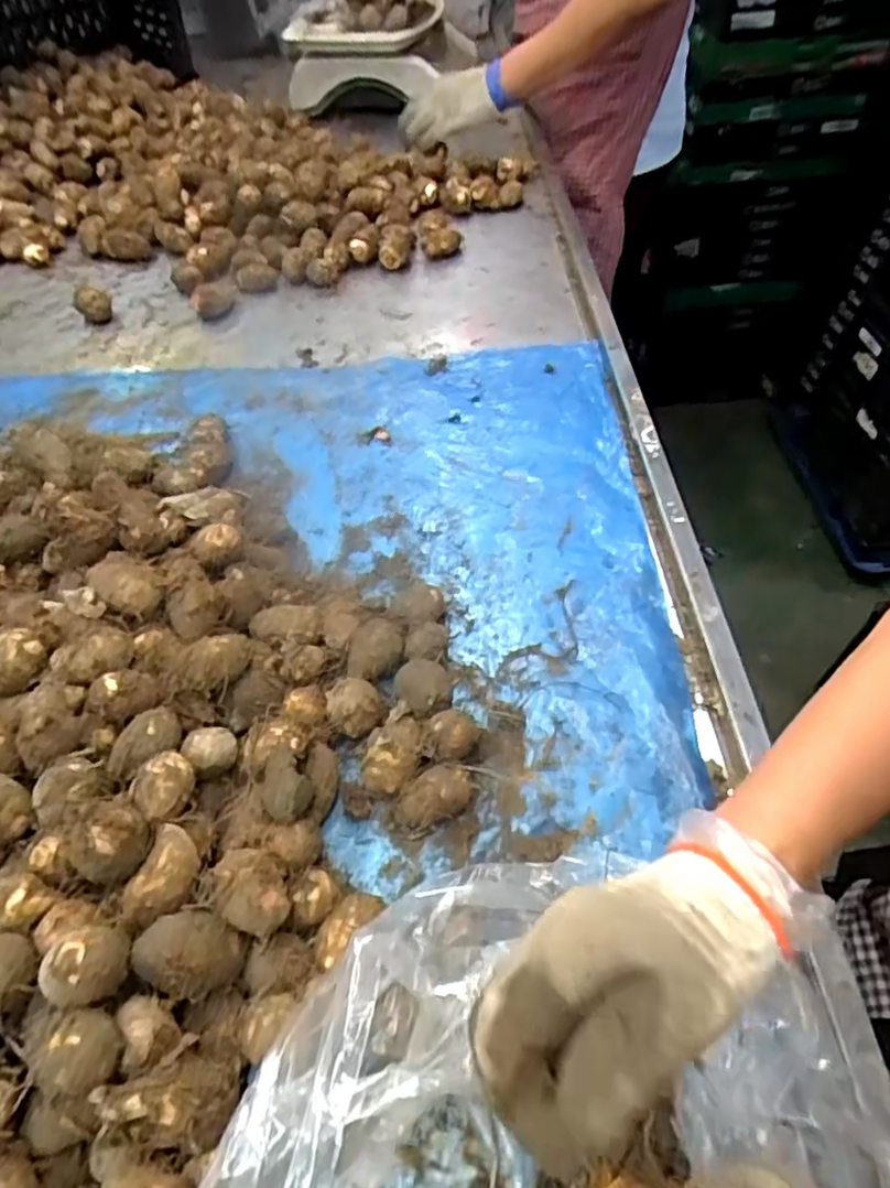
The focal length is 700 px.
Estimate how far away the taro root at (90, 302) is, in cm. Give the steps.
Edge pixels: (93, 286), (93, 326)
True size ~ 5.0 cm
Size in the image = 326 - 286 = 40 px
Depth = focal length * true size / size in the image = 700 * 5.0 / 40 = 87.5 cm
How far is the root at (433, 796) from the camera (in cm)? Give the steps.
Edge pixels: (393, 818), (472, 776)
True size ~ 6.1 cm
Size in the image = sqrt((472 - 393)**2 + (818 - 776)**2) = 89 px
Depth = focal length * true size / size in the image = 700 * 6.1 / 89 = 48.0 cm
